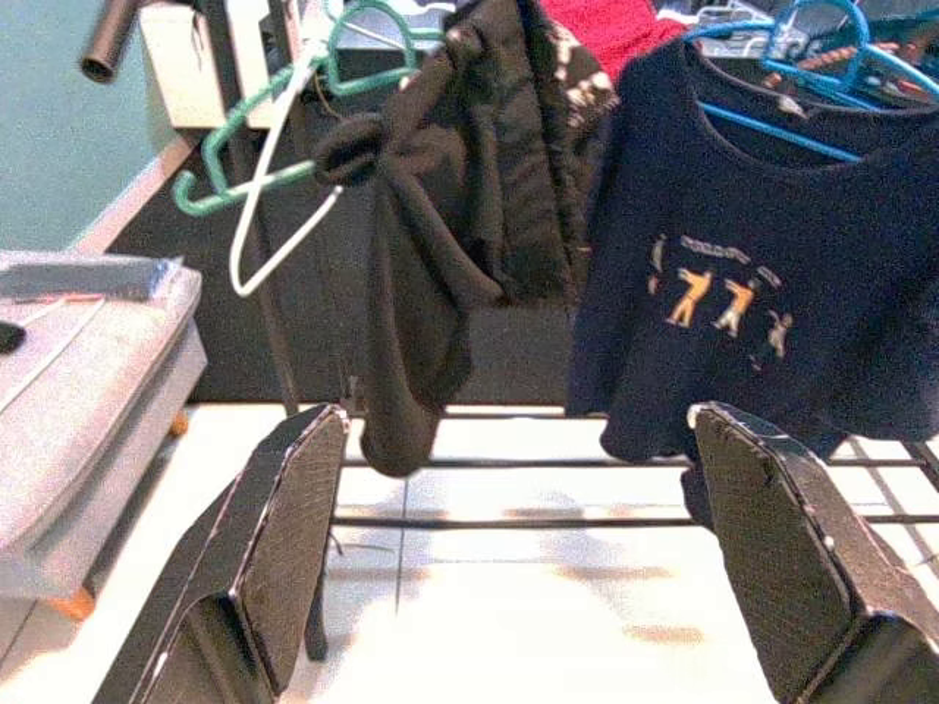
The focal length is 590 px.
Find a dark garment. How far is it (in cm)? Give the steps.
Position in the image: (471, 153)
Edge pixels: (339, 128), (530, 304)
Size in pixels = √((530 - 339)² + (304 - 128)²) = 260 px
Physical size ≈ 20.7 cm
Distance = focal length · physical size / size in pixels = 590 · 20.7 / 260 = 47.0 cm
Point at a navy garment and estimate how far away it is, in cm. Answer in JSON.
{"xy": [765, 272], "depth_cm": 55.7}
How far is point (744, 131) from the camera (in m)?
0.487
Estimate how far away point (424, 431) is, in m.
0.545
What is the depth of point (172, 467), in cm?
110.3
